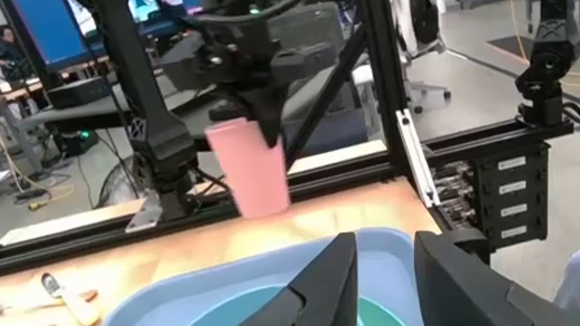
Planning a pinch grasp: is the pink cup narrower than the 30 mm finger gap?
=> No.
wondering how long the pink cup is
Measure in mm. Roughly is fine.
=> Roughly 114 mm.
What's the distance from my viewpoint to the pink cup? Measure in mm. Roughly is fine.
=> Roughly 443 mm.
